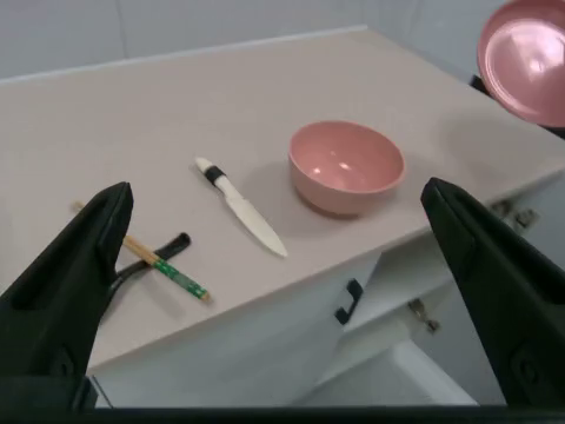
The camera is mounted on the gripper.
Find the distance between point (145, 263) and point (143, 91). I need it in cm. 42 centimeters
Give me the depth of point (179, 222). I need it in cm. 48 centimeters
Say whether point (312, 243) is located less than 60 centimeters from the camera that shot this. yes
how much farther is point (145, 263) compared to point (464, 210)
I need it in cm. 29 centimeters
